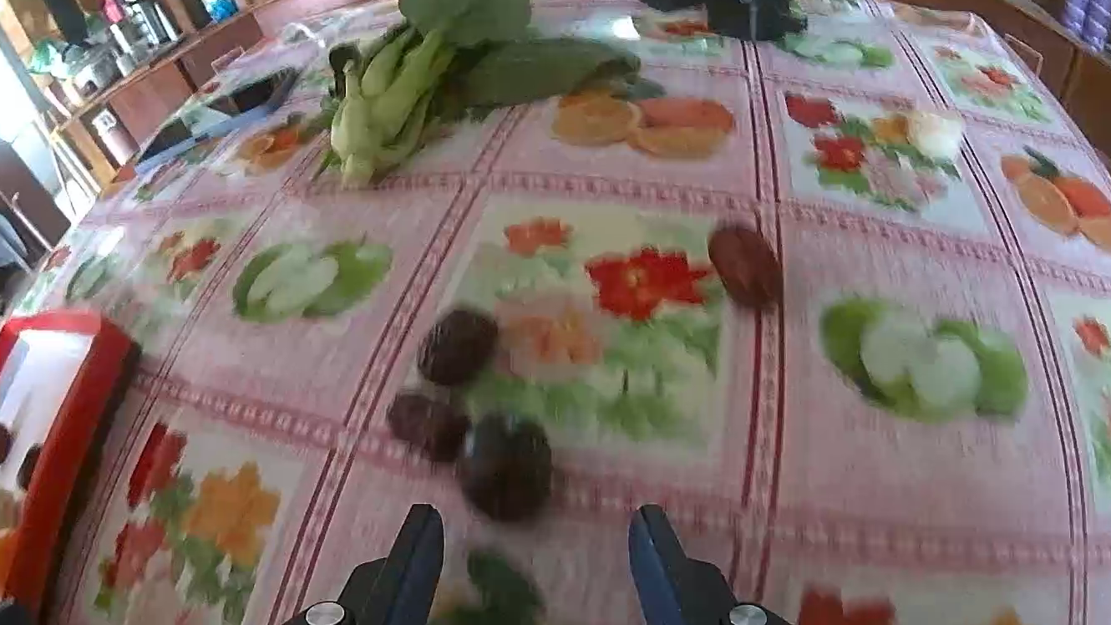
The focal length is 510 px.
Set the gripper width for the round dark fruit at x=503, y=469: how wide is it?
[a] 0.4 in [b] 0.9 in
[b] 0.9 in
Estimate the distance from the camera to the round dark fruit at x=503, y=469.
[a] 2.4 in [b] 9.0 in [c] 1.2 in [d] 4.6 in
[d] 4.6 in
